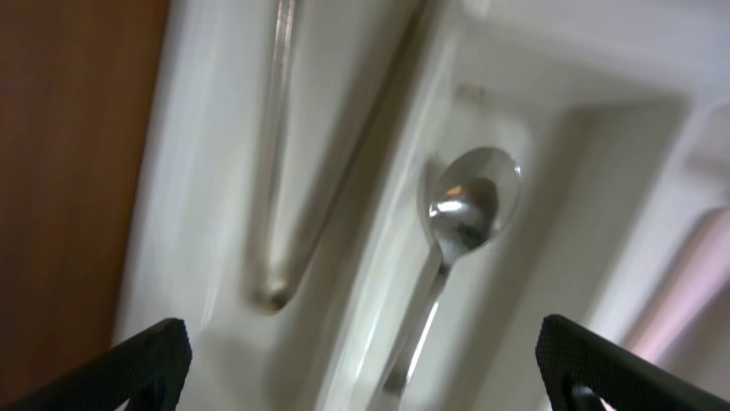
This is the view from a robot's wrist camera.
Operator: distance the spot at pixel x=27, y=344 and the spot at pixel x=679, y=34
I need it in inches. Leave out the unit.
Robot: 18.1
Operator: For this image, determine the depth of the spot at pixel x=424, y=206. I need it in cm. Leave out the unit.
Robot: 20.8
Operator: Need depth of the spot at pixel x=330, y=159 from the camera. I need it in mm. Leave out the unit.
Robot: 212
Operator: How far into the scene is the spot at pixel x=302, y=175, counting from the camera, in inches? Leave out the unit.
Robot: 8.5
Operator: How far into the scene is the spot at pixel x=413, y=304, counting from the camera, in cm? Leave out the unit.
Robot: 22.2
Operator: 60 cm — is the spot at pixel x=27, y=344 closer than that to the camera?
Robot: yes
